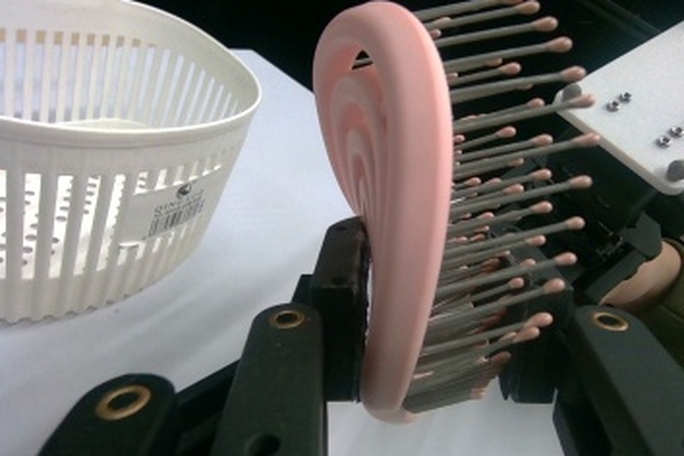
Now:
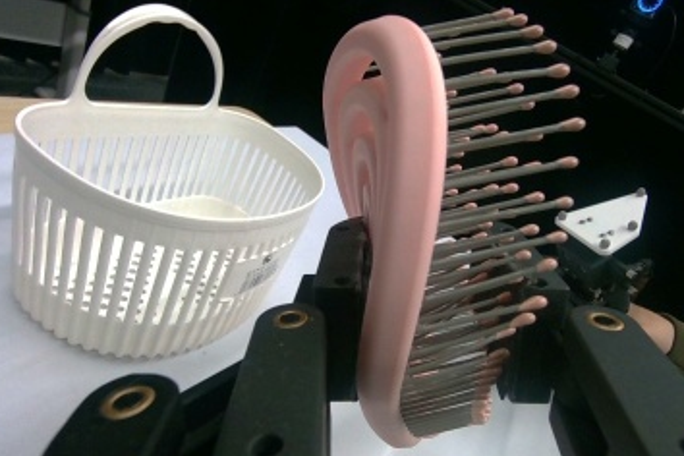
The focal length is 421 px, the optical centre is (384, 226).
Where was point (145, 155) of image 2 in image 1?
[12, 55]
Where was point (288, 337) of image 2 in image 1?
on the gripper
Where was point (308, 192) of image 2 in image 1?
[240, 102]
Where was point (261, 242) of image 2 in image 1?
[163, 163]
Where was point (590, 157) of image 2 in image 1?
hidden
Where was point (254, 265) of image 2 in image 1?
[160, 196]
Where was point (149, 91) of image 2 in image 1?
hidden
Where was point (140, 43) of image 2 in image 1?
out of view
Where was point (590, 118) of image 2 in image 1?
[577, 47]
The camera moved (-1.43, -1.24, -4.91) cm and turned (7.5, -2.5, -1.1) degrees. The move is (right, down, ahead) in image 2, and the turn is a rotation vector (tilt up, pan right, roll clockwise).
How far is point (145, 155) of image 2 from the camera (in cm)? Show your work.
Same point in image 1: (12, 55)
Lens distortion: small
Without the rotation = (12, 55) rotated by (-7.5, 2.5, 1.1) degrees = (61, 115)
Shift in x = 61 − 145 = -84 px
Pixels from centre = 61 − 384 = -323 px
Depth = (focal length × move right − pixels from centre × move ahead) ÷ shift = (421 × (-1.43) − (-323) × (-4.91)) ÷ (-84) = (-602.03 − 1585.93) ÷ (-84) = -2187.96 ÷ (-84) = 26.0 cm
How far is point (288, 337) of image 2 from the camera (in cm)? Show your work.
Same point in image 1: it moves with the camera, so can't triangulate
Estimated depth ≈ 6.6 cm
